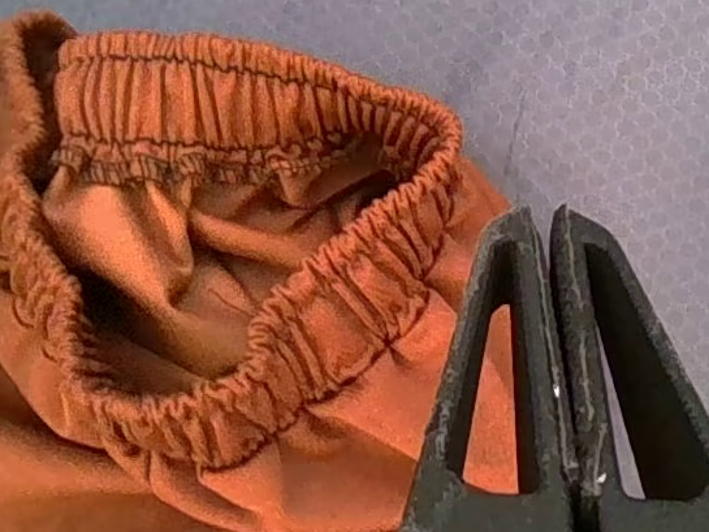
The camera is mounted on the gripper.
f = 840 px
The spot at pixel column 292, row 310 appears at a camera distance of 21 cm.
The estimated depth of the spot at pixel column 418, row 247 from the camera is 22 cm.
In this image, the depth of the spot at pixel column 190, row 492 is roughly 23 cm.
The distance between the lens and the spot at pixel column 234, row 520 is 23 cm.
distance from the spot at pixel column 264, row 186 to the spot at pixel column 61, row 390 is roughly 8 cm
